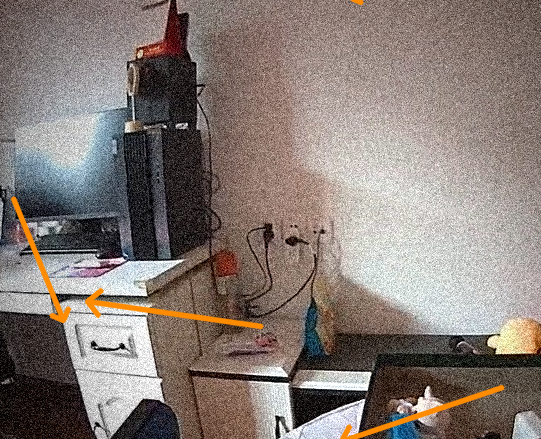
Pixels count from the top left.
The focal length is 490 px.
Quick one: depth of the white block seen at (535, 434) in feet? 1.2
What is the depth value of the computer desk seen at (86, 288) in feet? 3.9
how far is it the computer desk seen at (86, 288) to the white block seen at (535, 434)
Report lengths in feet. 3.6
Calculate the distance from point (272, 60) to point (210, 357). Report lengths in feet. 3.1
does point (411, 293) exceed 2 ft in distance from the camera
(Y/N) Y.
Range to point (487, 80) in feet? 4.4
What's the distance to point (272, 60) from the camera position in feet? 5.0
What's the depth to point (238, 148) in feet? 5.2
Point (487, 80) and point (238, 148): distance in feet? 2.7
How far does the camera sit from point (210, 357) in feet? 4.5
